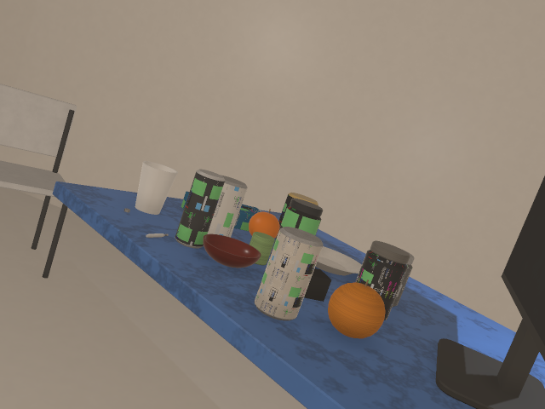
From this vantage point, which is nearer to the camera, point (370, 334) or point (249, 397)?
point (370, 334)

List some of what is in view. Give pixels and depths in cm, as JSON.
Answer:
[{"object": "can", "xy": [199, 208], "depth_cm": 92.4}, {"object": "cylinder", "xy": [262, 245], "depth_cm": 97.0}, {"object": "bowl", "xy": [232, 248], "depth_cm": 97.0}]

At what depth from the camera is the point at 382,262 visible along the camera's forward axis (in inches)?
34.02

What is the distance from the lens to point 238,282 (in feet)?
2.782

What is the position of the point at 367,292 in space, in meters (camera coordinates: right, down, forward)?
(0.136, 0.126, 0.758)

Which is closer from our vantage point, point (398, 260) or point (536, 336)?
point (536, 336)

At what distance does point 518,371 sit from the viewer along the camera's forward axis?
2.418 ft

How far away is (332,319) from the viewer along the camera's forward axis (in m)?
0.766

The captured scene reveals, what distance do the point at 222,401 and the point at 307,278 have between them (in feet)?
5.280

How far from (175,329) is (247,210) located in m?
1.607

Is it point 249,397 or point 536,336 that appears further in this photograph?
point 249,397

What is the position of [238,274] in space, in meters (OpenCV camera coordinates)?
(-0.056, 0.117, 0.885)

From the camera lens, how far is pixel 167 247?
89.8 cm

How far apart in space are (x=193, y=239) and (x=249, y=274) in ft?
0.389

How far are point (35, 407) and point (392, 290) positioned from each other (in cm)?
143.6

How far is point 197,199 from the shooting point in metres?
0.922

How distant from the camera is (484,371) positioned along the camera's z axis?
31.36 inches

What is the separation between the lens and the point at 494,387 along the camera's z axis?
0.748 metres
